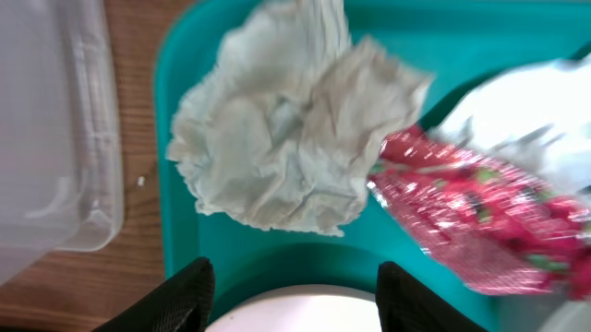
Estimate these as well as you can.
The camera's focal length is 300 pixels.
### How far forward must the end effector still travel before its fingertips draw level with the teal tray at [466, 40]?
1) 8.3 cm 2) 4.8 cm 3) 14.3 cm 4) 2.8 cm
1

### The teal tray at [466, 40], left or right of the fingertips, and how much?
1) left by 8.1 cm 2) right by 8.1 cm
2

